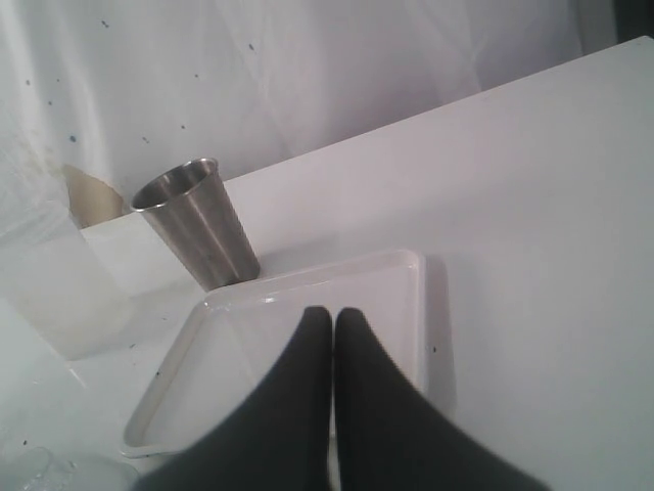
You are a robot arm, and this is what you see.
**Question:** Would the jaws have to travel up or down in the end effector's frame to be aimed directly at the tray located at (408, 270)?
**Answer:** down

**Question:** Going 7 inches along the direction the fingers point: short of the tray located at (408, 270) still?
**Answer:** yes

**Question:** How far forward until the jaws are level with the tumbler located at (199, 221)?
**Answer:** 13.2 inches

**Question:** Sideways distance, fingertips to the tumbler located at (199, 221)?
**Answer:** left: 4.4 inches

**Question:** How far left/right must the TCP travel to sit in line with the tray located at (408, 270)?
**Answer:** right: 2.8 inches

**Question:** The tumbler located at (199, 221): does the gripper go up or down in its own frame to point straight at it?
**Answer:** down

